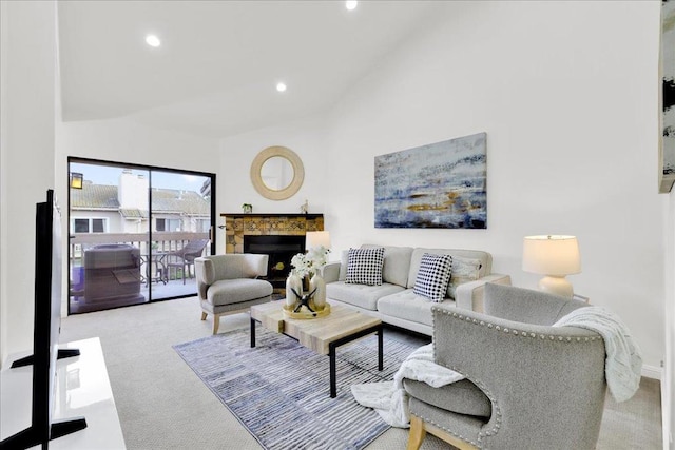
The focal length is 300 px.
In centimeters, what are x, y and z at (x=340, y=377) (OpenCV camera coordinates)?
(2, 117, 227)

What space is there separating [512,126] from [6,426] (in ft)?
12.7

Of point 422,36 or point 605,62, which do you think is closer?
point 605,62

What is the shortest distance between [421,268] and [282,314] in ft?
5.03

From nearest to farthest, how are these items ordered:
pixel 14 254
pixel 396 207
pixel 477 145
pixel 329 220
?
pixel 14 254 → pixel 477 145 → pixel 396 207 → pixel 329 220

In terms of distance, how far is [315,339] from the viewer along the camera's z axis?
2.07 metres

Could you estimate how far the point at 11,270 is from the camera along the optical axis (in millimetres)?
1512

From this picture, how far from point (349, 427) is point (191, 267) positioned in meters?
4.18

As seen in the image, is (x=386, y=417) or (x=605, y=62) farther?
(x=605, y=62)

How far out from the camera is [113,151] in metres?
4.09

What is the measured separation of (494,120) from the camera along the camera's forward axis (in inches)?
122

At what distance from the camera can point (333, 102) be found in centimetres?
481

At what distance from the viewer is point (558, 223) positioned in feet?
8.91

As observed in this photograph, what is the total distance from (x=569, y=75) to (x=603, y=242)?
4.91 feet

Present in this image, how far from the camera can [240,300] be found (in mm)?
3322

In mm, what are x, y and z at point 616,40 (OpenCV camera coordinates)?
(2263, -1498, 2404)

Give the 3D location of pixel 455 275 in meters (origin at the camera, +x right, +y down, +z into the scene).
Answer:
(1.17, 0.50, 2.95)

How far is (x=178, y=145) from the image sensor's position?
4.72 metres

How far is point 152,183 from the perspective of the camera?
4.51 m

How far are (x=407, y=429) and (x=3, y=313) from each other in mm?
2204

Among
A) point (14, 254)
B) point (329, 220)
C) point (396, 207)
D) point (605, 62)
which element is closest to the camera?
point (14, 254)

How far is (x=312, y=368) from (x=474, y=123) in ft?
9.74

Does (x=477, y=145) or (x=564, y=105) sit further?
(x=477, y=145)
